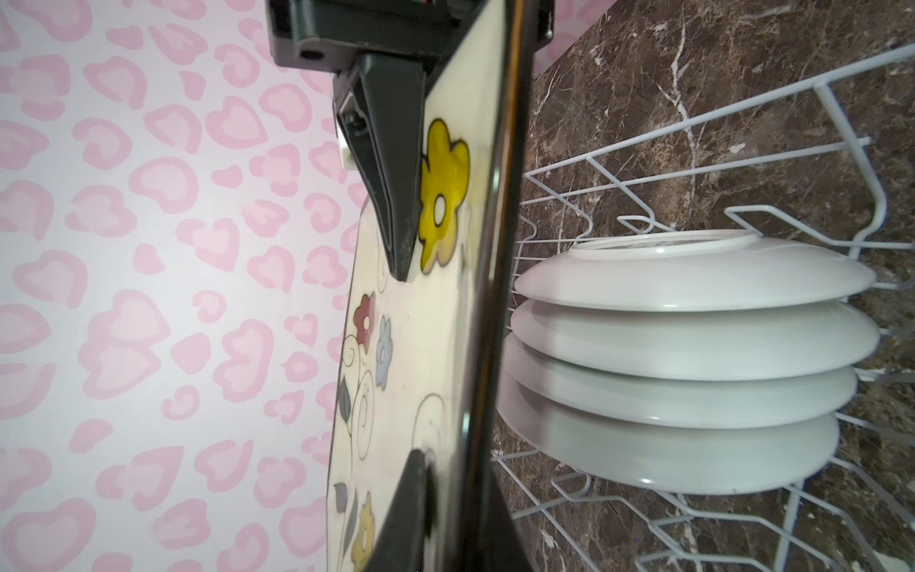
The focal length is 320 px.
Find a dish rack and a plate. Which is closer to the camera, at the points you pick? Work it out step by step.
Dish rack: at (678, 503), depth ~ 26.8 cm
Plate: at (811, 338), depth ~ 14.5 cm
Depths: 14.5 < 26.8
Closer: plate
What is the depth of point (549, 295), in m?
0.198
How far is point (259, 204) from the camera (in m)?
0.468
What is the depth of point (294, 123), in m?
0.500
